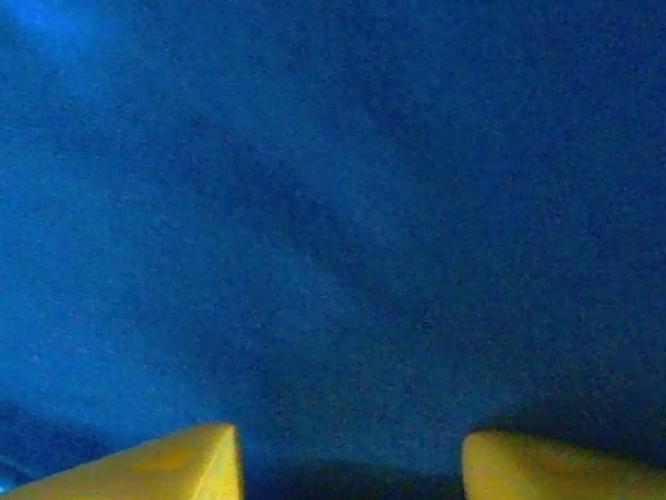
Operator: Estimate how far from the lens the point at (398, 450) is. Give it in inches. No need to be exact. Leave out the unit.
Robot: 4
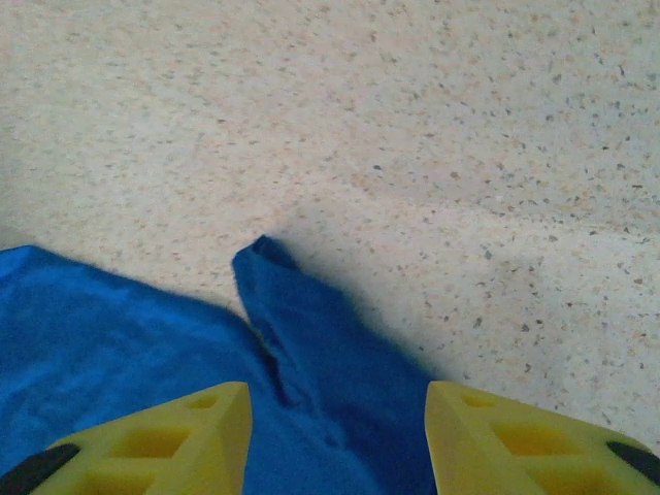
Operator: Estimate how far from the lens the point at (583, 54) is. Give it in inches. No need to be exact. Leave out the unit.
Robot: 7
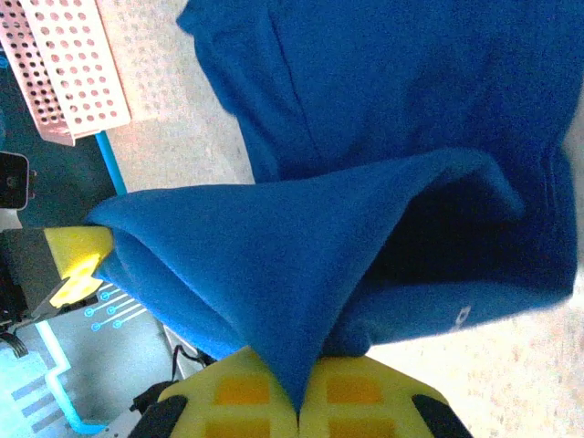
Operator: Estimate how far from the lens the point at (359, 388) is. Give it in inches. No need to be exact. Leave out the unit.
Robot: 3
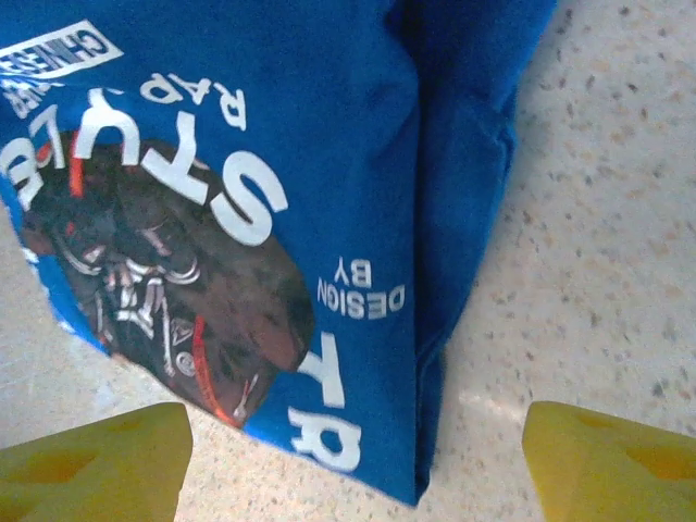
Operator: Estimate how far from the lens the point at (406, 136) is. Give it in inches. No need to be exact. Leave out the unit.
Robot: 4
